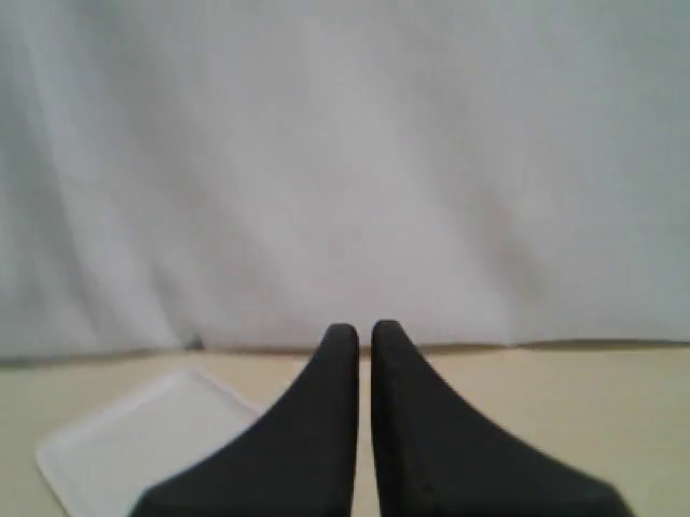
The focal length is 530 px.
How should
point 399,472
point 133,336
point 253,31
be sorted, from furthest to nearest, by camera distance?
point 133,336
point 253,31
point 399,472

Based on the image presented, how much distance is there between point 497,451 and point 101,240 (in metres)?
0.681

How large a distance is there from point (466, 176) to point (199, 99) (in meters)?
0.297

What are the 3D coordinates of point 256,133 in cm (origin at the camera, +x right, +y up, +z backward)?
(-9.5, 11.3, -57.7)

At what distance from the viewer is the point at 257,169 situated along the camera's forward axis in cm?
59.5

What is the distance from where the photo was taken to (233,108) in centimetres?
56.8

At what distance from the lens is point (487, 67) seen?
0.523 meters

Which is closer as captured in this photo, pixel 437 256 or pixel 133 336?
pixel 437 256

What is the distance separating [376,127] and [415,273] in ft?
0.583

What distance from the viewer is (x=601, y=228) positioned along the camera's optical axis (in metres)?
0.578

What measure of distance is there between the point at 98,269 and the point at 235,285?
179mm

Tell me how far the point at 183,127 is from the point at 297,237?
0.175 meters

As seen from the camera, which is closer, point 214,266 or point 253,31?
point 253,31

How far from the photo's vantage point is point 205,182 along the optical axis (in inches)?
24.11

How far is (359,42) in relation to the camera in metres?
0.526

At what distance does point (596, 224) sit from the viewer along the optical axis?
0.576 meters

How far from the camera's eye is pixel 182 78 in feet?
1.840

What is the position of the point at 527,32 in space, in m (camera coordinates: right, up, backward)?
(0.173, 0.193, -0.506)

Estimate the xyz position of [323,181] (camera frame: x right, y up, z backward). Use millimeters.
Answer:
(-22, 62, -592)

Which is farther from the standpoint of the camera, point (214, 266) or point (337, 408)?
point (214, 266)

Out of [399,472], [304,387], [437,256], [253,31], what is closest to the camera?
[399,472]

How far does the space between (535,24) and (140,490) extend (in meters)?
0.583

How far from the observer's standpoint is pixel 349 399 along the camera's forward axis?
8.4 centimetres
